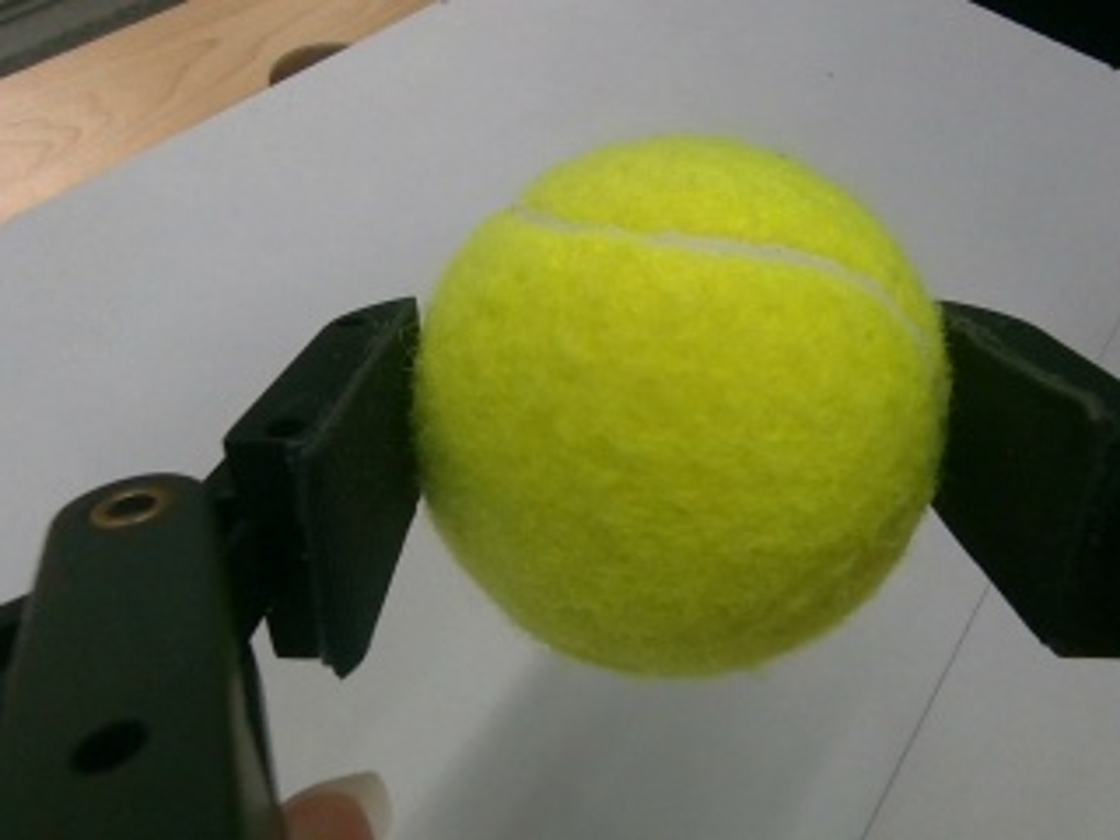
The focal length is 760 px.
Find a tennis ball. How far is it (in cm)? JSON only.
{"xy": [680, 386], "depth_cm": 8.1}
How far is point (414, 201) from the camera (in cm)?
26.0
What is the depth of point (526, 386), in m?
0.086
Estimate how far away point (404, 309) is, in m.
0.105
